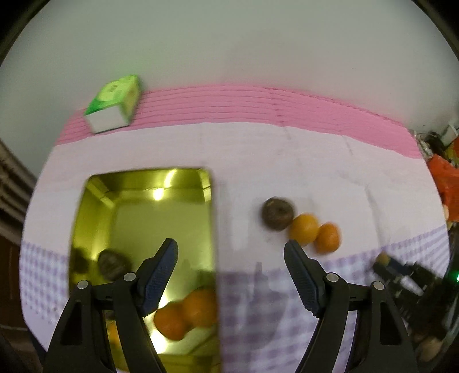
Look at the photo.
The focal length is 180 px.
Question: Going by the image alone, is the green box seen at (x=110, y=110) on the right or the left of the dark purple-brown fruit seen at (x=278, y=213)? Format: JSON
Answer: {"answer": "left"}

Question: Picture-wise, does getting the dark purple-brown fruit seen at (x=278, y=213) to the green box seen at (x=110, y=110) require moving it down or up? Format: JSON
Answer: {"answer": "up"}

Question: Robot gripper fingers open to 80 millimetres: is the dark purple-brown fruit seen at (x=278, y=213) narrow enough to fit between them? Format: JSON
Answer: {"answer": true}

